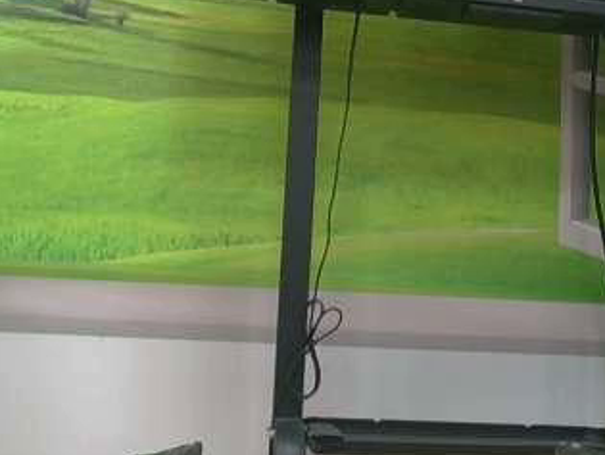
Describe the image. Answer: A dark upright post with a looped black cable hanging beside it stands between dark horizontal bars, in front of a wall with a green landscape picture.
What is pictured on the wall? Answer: It shows a scene of rolling green grassy fields with a window frame at the right.
Farther one, the point @ [300, 300] or the point at [363, 20]? Answer: the point at [363, 20]
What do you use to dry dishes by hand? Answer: A dish towel
How far into the scene is the point at [133, 300], counting from the camera? Roughly is fine. Answer: approximately 1151 mm
